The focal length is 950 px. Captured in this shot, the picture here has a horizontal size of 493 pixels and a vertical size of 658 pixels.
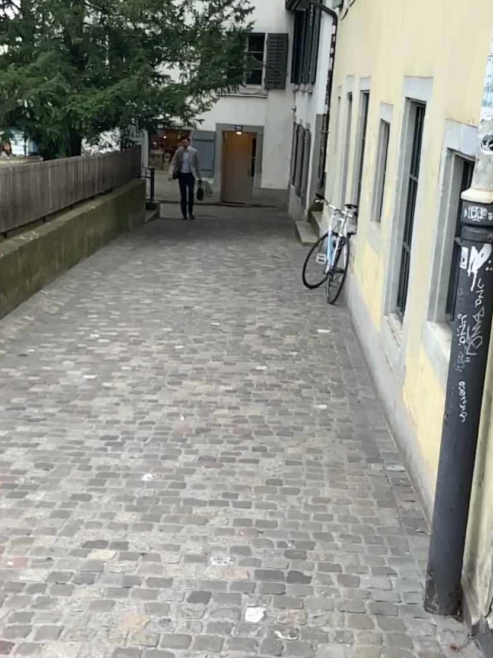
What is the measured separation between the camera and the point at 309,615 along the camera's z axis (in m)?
3.09

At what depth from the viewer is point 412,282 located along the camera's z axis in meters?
4.91

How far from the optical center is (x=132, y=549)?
3586 mm

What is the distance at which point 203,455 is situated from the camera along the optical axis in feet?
15.2

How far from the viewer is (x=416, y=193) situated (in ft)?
16.2

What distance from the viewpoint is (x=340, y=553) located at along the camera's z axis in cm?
358

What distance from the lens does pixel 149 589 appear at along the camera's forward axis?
3258mm

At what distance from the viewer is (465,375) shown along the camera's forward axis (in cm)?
310

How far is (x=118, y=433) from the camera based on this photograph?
493 cm
